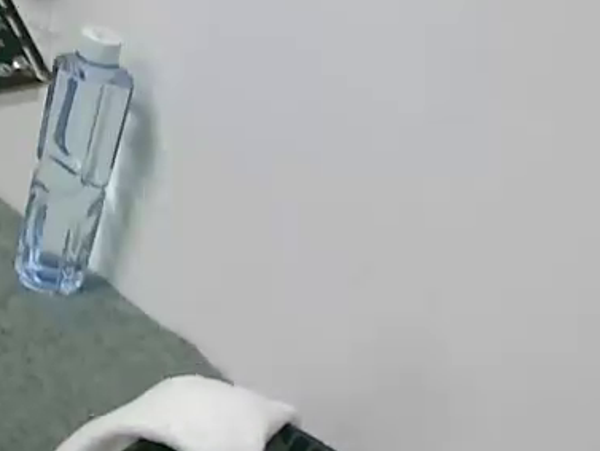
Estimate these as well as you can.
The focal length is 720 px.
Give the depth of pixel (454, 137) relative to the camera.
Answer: roughly 48.0 cm
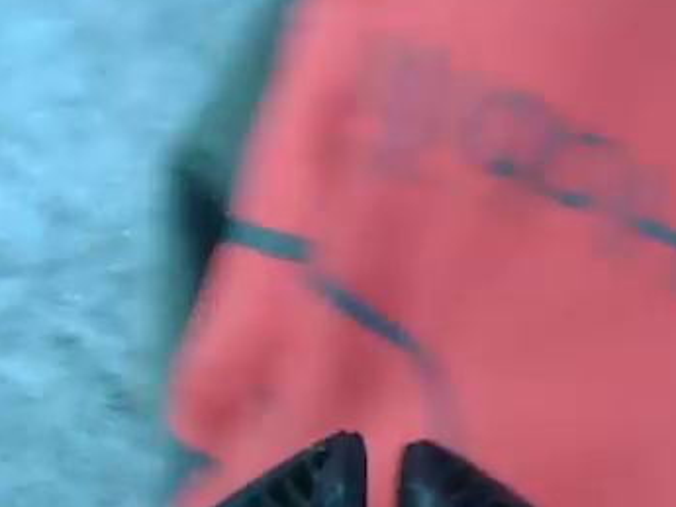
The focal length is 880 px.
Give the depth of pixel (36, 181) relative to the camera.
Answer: roughly 17.2 cm
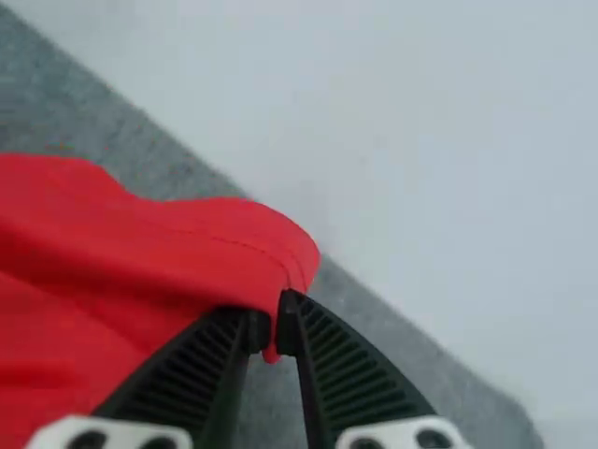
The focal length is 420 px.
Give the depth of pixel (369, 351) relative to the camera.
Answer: roughly 10.1 cm
